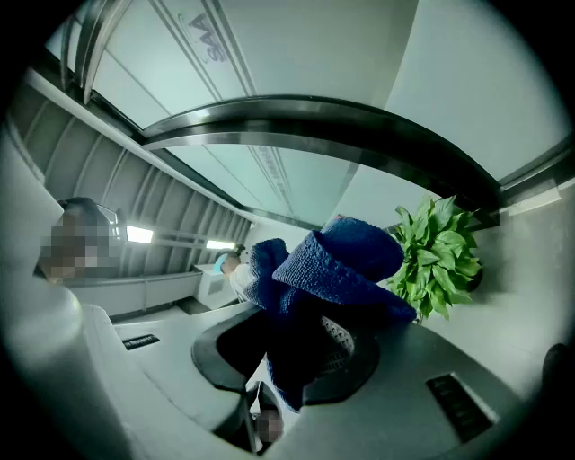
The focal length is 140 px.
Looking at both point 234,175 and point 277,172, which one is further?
point 234,175

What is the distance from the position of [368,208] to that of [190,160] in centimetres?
188.4

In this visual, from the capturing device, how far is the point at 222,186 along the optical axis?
6.312 feet

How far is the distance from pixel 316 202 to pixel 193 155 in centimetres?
135.7

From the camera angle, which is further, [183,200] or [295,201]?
[183,200]

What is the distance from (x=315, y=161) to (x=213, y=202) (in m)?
3.05

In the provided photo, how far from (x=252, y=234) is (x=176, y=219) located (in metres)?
2.92

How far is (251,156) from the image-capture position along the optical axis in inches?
35.95

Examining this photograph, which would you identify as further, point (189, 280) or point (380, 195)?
point (189, 280)

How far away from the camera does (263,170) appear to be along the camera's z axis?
1066 millimetres

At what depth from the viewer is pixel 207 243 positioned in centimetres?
297.3

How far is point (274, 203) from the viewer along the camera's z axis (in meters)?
1.97

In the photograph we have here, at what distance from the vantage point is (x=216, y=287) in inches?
127.49

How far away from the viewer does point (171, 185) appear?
190.3 centimetres

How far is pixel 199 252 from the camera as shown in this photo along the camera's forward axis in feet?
10.11

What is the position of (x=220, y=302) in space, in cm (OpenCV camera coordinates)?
(-195.8, 206.6, 347.2)

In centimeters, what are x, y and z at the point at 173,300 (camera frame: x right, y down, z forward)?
(-239.0, 145.3, 218.3)
